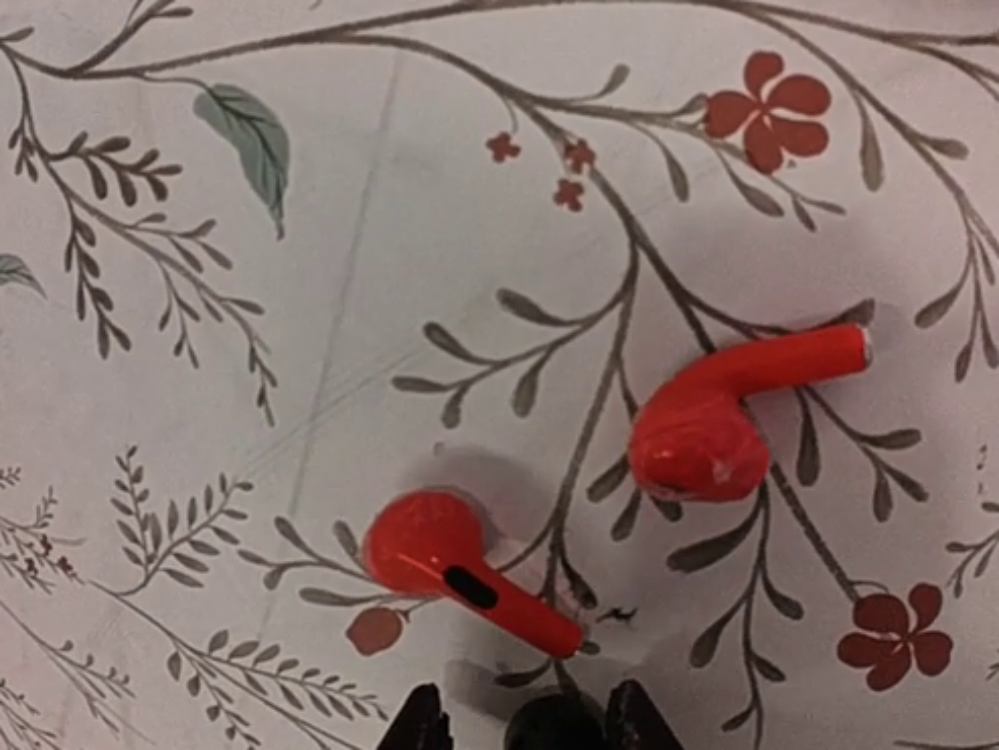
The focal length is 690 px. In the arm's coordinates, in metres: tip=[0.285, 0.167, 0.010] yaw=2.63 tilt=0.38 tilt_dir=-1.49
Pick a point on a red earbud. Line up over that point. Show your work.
Red earbud: at (700, 446)
Spot straight below the gripper: (525, 708)
Error right in the picture ≈ 0.023 m
Error up in the picture ≈ 0.044 m
Picture right, in the arm's axes = (cos(yaw), sin(yaw)) = (cos(2.63), sin(2.63)) = (-0.872, 0.490)
Picture up, in the arm's axes = (-sin(yaw), cos(yaw)) = (-0.490, -0.872)
Move = error right × picture right + error up × picture up = 0.023 × (-0.872, 0.490) + 0.044 × (-0.490, -0.872) = (-0.042, -0.027) m
Goal = tip + move = (0.285, 0.167) + (-0.042, -0.027) = (0.243, 0.140) m
Distance to move = √((-0.042)² + (-0.027)²) = 0.050 m
Lined up before the move (within 0.02 m)? 0.050 ≥ 0.02, so no
